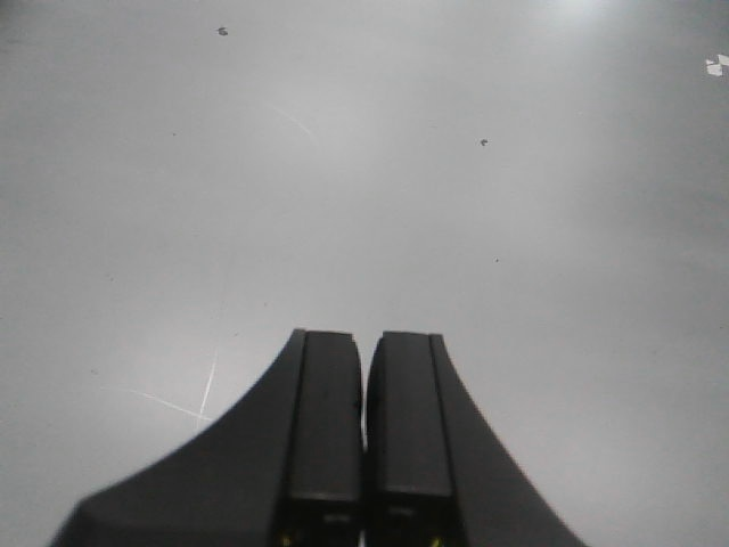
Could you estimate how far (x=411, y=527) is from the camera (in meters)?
0.072

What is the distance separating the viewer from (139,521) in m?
0.054

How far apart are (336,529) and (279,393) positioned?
23mm

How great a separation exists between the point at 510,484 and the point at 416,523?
0.042ft

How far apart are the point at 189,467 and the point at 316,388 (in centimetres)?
2.7

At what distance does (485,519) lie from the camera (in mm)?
63

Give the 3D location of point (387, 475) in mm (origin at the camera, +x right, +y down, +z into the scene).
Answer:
(5, 29, 73)

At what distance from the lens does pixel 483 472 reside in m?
0.073

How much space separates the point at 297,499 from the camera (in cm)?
6.8

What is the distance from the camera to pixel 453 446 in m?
0.078

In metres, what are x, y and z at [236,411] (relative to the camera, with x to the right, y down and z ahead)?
(-0.017, 0.024, 0.082)

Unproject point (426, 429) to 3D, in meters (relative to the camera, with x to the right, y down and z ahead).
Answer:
(0.011, 0.026, 0.082)

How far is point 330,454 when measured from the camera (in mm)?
76

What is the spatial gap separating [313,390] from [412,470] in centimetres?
2.2

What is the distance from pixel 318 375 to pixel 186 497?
0.036 metres

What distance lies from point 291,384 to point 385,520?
2.6cm

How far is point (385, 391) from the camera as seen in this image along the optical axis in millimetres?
89

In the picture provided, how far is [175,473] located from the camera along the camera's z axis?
6.5 centimetres
